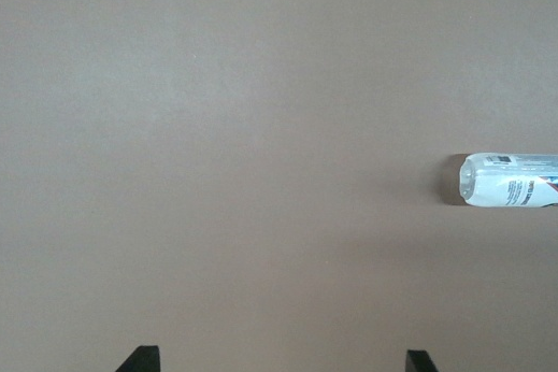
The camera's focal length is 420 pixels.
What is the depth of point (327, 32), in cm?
57.7
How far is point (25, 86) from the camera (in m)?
0.583
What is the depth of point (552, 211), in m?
0.637
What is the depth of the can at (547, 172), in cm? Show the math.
True size ≈ 6.9 cm
Edge pixels: (547, 154), (547, 205)
Size in the image = 205 - 154 = 51 px
Depth = focal length · true size / size in the image = 420 · 6.9 / 51 = 56.8 cm
